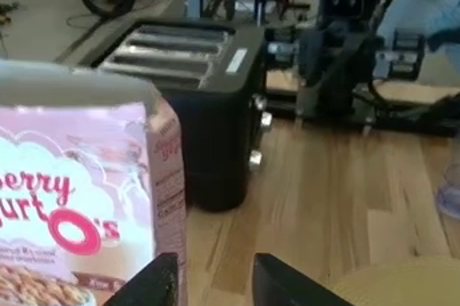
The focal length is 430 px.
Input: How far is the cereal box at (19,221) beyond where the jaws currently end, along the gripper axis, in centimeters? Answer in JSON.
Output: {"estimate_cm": 17.2}
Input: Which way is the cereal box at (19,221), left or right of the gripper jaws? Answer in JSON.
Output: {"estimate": "left"}
